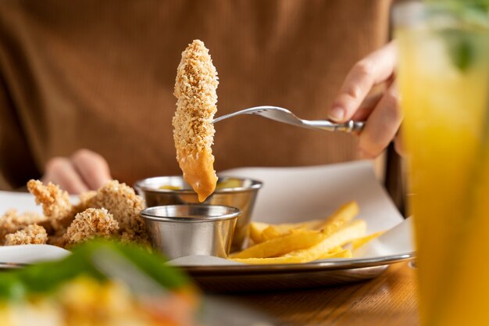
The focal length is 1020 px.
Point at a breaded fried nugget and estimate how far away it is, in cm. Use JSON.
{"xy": [196, 118], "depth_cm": 57.4}
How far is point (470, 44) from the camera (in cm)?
39.8
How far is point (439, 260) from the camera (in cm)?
40.6
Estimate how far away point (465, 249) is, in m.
0.402
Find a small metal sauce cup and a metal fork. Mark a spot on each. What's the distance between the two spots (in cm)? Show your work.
Small metal sauce cup: pixel (220, 196), depth ≈ 69.0 cm
Metal fork: pixel (294, 120), depth ≈ 65.8 cm
Difference across the image ≈ 7.0 cm
Depth difference = 69.0 - 65.8 = 3.2 cm
Straight-line distance = √(difference across the image² + depth difference²) = √(7.0² + 3.2²) = 7.7 cm
